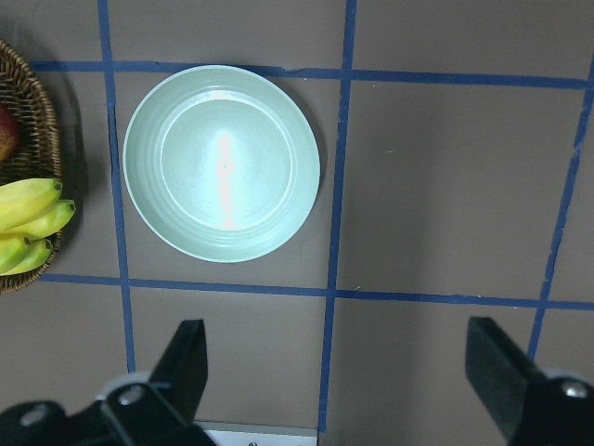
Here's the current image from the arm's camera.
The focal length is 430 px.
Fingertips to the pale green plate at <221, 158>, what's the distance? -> Approximately 32.2 centimeters
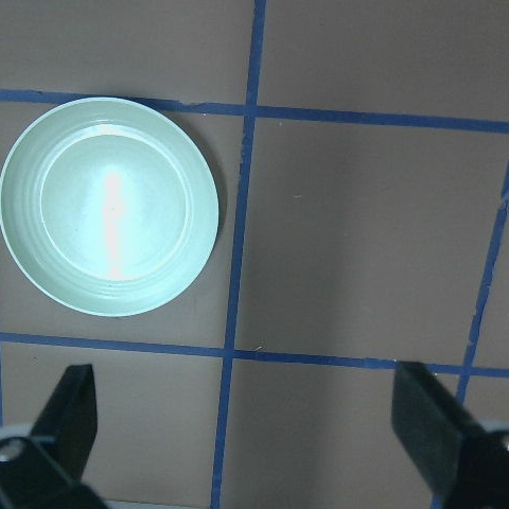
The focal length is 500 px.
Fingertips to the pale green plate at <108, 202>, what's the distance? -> Approximately 32.7 centimeters
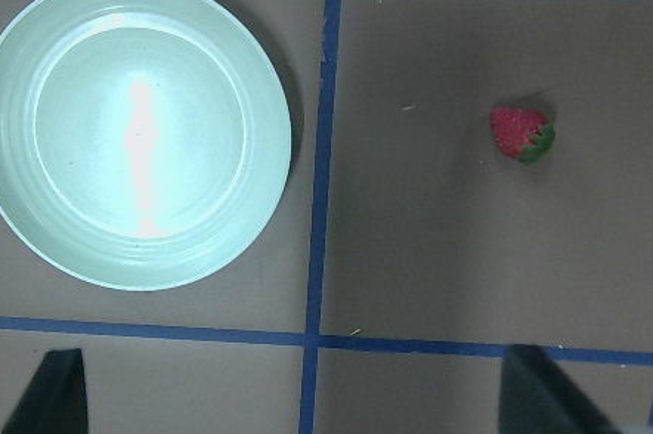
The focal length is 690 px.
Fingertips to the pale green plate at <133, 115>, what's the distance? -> Approximately 30.4 centimeters
